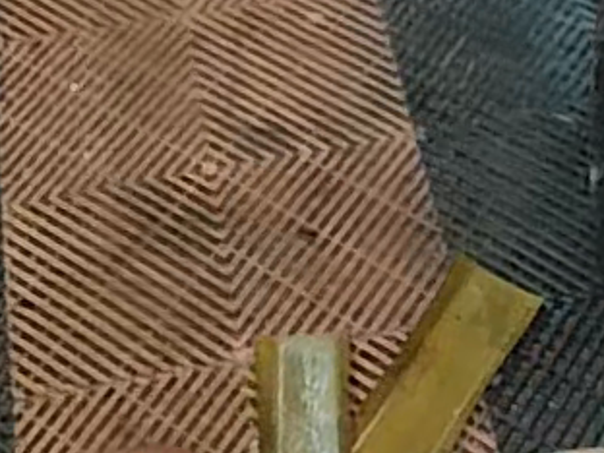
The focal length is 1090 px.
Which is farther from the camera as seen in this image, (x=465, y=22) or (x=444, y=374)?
(x=465, y=22)

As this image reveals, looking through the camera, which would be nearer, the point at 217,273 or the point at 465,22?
the point at 217,273

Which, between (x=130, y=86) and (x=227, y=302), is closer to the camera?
(x=227, y=302)

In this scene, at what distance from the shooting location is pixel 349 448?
2.989 feet

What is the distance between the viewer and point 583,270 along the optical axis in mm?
989

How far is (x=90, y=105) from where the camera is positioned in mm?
1125

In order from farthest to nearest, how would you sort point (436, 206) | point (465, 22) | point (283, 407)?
point (465, 22)
point (436, 206)
point (283, 407)

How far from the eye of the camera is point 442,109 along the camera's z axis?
1.087m

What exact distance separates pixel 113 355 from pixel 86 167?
8.28 inches

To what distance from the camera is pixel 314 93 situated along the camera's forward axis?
111.5 cm

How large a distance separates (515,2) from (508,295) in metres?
0.343

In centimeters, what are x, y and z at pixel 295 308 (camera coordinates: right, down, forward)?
(-0.6, 7.5, 98.8)

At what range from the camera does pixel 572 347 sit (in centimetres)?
95.6

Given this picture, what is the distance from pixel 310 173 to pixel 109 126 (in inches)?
8.44

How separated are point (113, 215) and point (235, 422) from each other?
0.248 meters

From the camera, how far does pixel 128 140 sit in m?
1.104

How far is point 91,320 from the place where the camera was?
1.000 m

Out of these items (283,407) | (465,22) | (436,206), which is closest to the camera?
(283,407)

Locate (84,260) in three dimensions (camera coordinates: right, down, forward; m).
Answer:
(-0.205, 0.032, 1.034)

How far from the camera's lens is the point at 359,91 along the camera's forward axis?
1113mm

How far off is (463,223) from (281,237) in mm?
173

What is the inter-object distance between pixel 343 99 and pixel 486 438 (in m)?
0.380

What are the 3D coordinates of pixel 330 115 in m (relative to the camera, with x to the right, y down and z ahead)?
(0.028, -0.112, 1.099)
